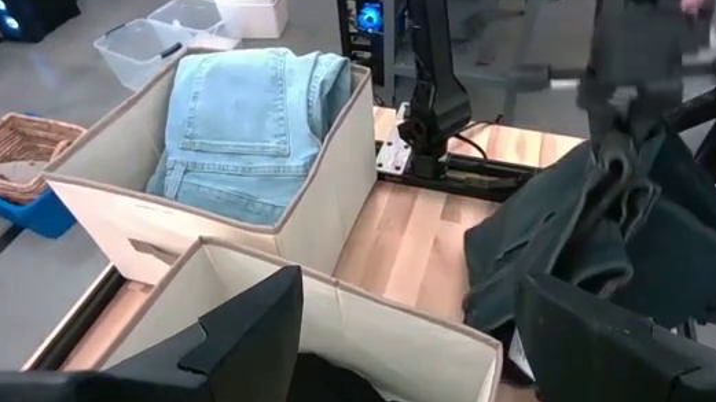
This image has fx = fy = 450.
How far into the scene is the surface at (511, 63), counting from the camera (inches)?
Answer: 86 inches or so.
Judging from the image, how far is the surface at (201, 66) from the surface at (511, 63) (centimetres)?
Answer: About 191 centimetres apart.
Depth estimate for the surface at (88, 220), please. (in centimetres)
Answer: It's 52 centimetres away.
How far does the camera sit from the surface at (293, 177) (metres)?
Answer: Roughly 0.55 metres.
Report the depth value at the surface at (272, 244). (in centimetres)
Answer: Roughly 41 centimetres.
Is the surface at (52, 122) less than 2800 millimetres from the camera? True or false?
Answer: true
